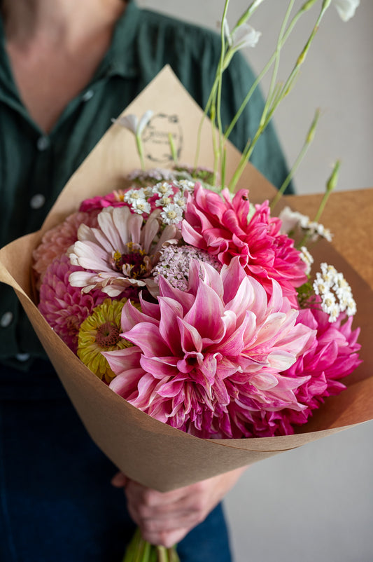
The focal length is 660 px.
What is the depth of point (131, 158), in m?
0.622
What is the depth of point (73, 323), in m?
0.486
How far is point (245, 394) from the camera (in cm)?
43.9
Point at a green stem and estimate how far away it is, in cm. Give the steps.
Location: (297, 160)
Endpoints: (272, 209), (319, 110)
Size in pixels = √((319 − 272)² + (209 − 110)²) = 110 px
True size ≈ 9.8 cm
Distance = focal length × true size / size in pixels = 660 × 9.8 / 110 = 58.8 cm
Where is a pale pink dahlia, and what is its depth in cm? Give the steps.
Location: (210, 352)
Endpoints: (116, 373), (309, 329)
Size in pixels = √((309 − 116)² + (373 − 329)²) = 198 px
True size ≈ 13.1 cm
Distance = focal length × true size / size in pixels = 660 × 13.1 / 198 = 43.7 cm
